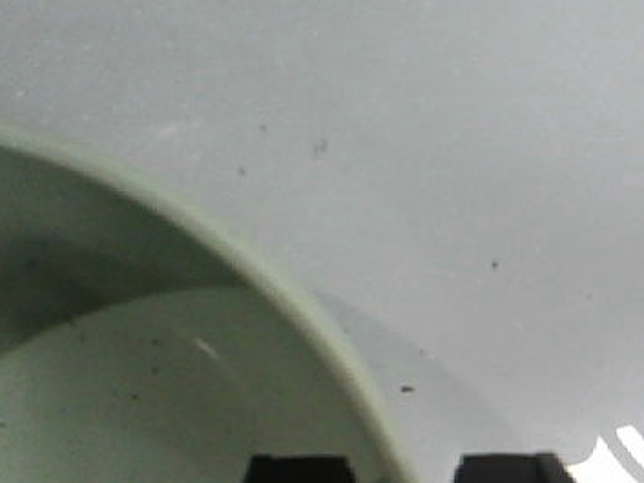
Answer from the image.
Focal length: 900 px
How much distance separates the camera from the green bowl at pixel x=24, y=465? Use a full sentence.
Along the camera's viewing axis, the green bowl at pixel x=24, y=465 is 0.161 meters out.
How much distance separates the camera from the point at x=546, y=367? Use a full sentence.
Along the camera's viewing axis, the point at x=546, y=367 is 0.162 meters out.
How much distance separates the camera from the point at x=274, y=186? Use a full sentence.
Along the camera's viewing axis, the point at x=274, y=186 is 0.166 meters out.
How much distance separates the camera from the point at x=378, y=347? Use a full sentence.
Along the camera's viewing axis, the point at x=378, y=347 is 0.166 meters out.
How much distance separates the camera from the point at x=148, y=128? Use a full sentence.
Along the camera's viewing axis, the point at x=148, y=128 is 0.168 meters out.
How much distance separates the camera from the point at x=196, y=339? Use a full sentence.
Along the camera's viewing axis, the point at x=196, y=339 is 0.156 meters out.
